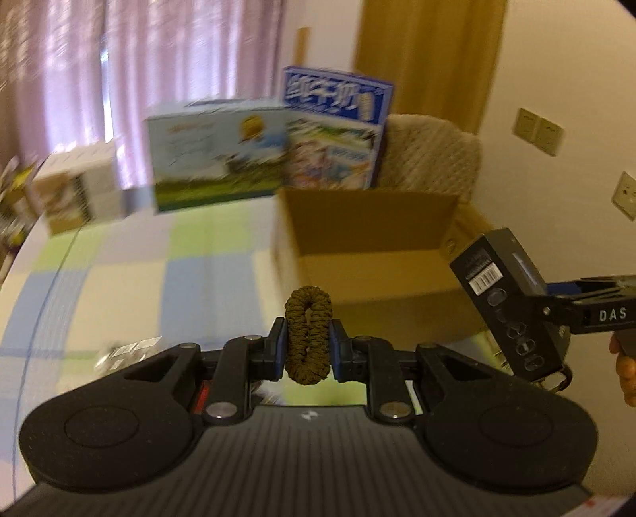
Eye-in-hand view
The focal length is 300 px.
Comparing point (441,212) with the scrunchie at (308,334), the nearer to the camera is the scrunchie at (308,334).
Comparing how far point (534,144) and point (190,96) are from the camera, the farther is point (190,96).
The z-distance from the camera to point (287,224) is 341 mm.
